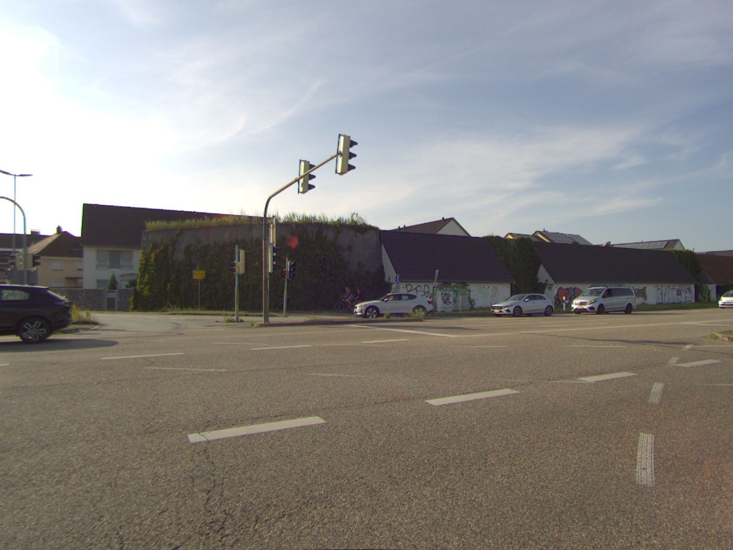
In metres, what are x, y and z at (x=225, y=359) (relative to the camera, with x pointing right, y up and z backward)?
(-2.57, -1.48, -8.19)

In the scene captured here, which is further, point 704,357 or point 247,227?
point 247,227

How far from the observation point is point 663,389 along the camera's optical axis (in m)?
6.32

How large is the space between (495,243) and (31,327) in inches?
1509

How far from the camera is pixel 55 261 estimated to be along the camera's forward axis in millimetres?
62108

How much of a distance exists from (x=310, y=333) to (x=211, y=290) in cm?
2259

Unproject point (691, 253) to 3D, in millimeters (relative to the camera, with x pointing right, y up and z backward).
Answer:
(44492, 2806, -62229)

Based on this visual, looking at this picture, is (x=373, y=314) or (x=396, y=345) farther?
(x=373, y=314)

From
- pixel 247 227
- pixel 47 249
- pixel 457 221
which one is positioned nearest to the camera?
pixel 247 227

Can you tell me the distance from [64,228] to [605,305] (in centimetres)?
7069

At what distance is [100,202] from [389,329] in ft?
144

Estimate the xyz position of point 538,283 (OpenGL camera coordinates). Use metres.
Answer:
(17.01, -0.76, -44.86)

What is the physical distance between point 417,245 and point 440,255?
7.15ft

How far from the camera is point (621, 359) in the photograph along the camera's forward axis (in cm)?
868

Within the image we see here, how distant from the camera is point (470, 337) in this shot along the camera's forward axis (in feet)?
39.6

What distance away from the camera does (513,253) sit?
44.7m

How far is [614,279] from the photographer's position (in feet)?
162

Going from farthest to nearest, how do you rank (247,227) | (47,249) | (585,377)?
(47,249) → (247,227) → (585,377)

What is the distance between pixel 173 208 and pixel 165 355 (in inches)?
1838

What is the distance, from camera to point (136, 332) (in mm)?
14325

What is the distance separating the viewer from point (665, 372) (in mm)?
7579

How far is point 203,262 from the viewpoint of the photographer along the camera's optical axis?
3428cm

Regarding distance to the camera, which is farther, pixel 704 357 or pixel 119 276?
pixel 119 276
